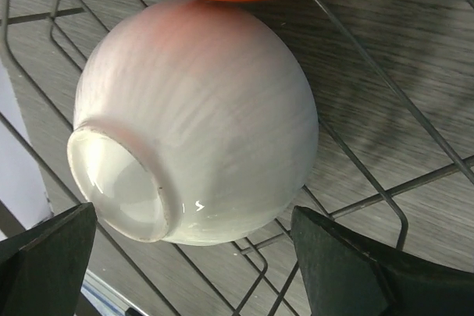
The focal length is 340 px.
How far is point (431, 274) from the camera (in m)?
0.070
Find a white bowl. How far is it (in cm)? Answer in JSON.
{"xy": [192, 145], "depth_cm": 10.7}
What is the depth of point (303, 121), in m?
0.123
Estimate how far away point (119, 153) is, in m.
0.113
